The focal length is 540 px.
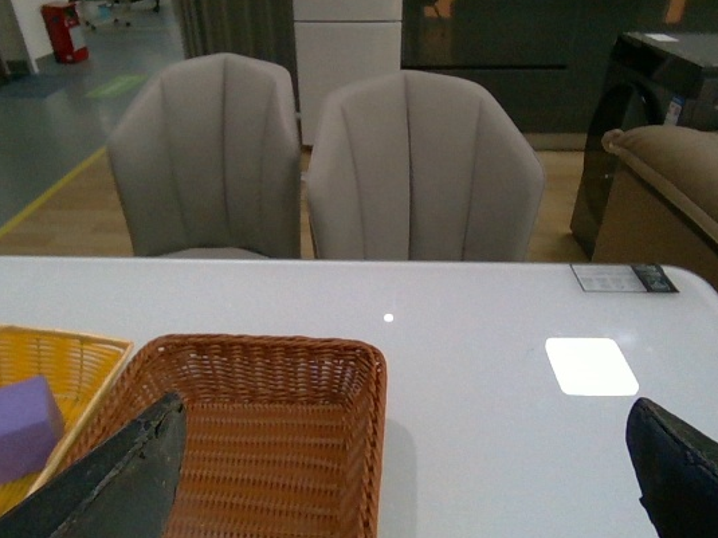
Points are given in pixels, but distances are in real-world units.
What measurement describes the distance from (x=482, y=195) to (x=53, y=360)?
0.77m

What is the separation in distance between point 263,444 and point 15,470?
0.705 ft

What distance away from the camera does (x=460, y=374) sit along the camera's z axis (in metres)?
0.60

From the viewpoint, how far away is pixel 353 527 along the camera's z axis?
38.8cm

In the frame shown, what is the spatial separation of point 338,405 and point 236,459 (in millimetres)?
111

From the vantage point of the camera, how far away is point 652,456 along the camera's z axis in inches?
3.51

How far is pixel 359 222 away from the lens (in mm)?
1032

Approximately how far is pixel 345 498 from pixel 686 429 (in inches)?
15.34

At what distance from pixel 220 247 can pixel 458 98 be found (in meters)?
0.61

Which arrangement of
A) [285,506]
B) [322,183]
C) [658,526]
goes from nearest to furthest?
[658,526] < [285,506] < [322,183]

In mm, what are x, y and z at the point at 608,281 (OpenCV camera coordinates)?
(368, 18, 783)

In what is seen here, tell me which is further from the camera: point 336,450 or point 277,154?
point 277,154

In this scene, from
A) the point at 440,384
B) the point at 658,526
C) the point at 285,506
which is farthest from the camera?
the point at 440,384

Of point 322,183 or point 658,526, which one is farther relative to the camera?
point 322,183

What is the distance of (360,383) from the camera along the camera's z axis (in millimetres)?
513

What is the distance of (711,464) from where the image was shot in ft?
0.25

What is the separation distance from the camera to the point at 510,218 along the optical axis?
1021 millimetres

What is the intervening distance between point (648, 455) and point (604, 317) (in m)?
0.68

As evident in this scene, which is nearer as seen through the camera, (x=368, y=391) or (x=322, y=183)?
(x=368, y=391)

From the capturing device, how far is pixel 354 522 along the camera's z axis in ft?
1.29

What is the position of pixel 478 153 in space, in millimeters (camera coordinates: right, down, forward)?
(225, -217, 1013)

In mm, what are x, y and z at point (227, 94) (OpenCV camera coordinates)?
(-267, -354, 1100)

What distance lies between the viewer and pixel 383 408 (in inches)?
17.76
